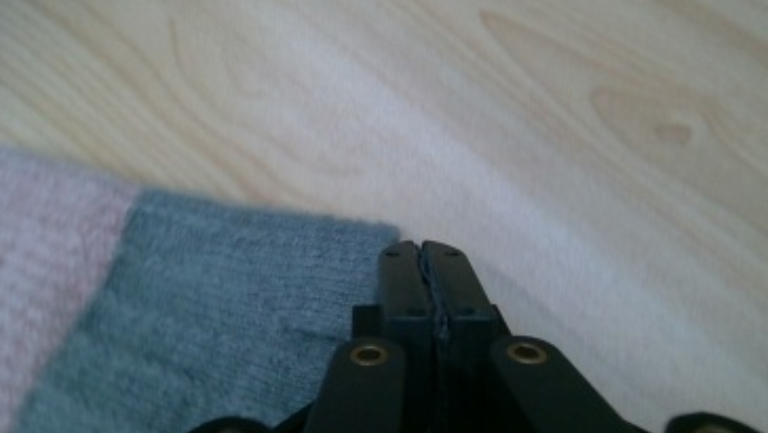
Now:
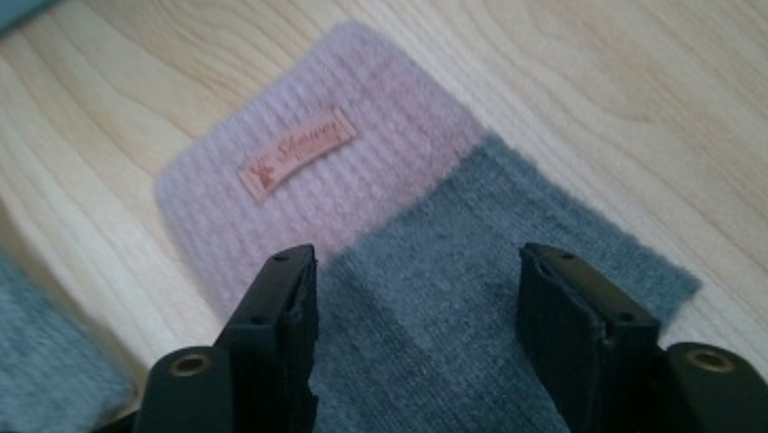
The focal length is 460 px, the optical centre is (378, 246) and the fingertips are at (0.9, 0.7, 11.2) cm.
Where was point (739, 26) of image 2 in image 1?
[440, 53]
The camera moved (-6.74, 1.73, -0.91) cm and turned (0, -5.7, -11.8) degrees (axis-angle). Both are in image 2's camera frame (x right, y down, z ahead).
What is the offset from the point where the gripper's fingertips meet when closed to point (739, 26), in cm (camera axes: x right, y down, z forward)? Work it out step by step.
In image 1: (440, 53)
Lens distortion: small
With the camera's turn undone = (440, 53) rotated by (0, 5.7, 11.8) degrees = (526, 70)
Parallax in x = 526 - 739 = -213 px
Pixels from centre = 526 - 378 = 148 px
Depth = (focal length * move right - pixels from centre * move ahead) / parallax = (460 * (-6.74) - 148 * (-0.91)) / (-213) = (-3100.4 - (-134.68)) / (-213) = -2965.72 / (-213) = 13.9 cm
Right of the camera = (x - centre x) * depth / focal length = (739 - 378) * 13.9 / 460 = 10.9 cm
Down from the camera = (y - centre y) * depth / focal length = (26 - 246) * 13.9 / 460 = -6.6 cm
From the fingertips = (right, down, depth) - fingertips = (10.9, -6.6, 13.9) - (0.9, 0.7, 11.2) = (10.0, -7.3, 2.7) cm
Between the fingers? no
